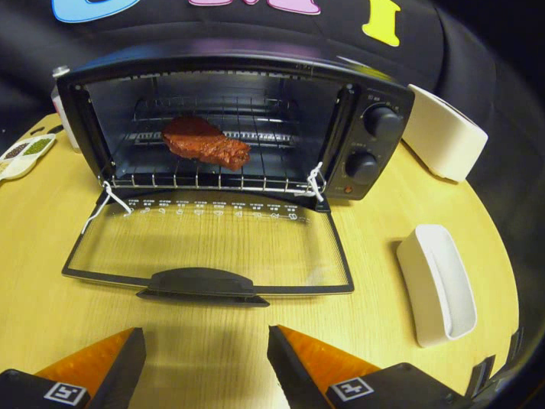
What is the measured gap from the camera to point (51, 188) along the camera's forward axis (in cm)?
27.5

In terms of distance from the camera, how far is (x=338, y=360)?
95 mm

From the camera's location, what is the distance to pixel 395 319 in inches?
8.71

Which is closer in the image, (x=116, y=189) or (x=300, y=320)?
(x=300, y=320)

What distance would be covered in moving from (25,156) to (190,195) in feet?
1.26

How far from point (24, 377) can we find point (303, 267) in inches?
9.74

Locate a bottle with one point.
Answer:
(60, 108)

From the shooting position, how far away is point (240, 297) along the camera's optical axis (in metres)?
0.20

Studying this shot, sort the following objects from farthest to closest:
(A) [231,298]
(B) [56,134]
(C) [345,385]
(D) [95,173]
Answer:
(B) [56,134], (D) [95,173], (A) [231,298], (C) [345,385]

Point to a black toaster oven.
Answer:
[234,126]

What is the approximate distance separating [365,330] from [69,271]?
0.31m

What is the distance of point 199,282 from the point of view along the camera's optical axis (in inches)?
7.10

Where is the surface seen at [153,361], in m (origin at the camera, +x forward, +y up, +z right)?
(0.153, -0.153, -0.092)

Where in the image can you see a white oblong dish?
(436, 284)

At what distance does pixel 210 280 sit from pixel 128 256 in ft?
0.35

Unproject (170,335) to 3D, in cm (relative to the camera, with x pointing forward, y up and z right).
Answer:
(17.6, -13.0, -8.3)

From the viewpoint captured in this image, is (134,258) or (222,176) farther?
(222,176)

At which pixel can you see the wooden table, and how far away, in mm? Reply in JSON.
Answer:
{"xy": [12, 284], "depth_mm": 156}

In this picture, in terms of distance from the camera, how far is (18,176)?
273 mm

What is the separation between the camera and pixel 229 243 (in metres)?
0.26

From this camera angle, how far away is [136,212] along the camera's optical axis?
0.26 meters
